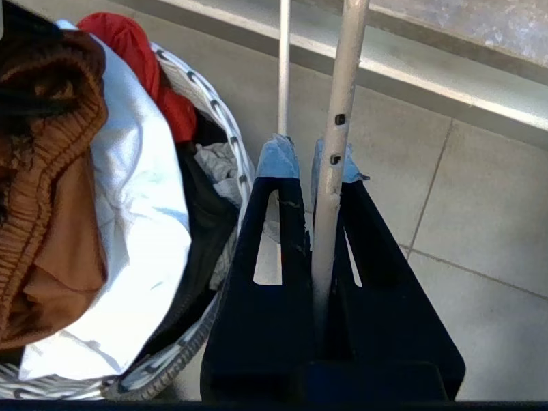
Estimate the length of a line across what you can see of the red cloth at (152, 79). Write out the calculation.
Physical span ≈ 15.4 cm
Edges: (97, 13), (195, 129)
Span in the image = √((195 − 97)² + (129 − 13)²) = 152 px
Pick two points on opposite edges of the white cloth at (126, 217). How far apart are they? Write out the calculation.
Physical span ≈ 25.9 cm
Edges: (87, 378), (154, 103)
Span in the image = √((154 − 87)² + (378 − 103)²) = 283 px
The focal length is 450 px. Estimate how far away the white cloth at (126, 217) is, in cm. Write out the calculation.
Depth = focal length × physical span / span in the image = 450 × 25.9 / 283 = 41.2 cm
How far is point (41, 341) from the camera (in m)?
0.413
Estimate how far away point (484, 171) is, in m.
0.731
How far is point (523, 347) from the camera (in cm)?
69.8
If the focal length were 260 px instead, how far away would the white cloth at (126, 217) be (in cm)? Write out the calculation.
Depth = focal length × physical span / span in the image = 260 × 25.9 / 283 = 23.8 cm
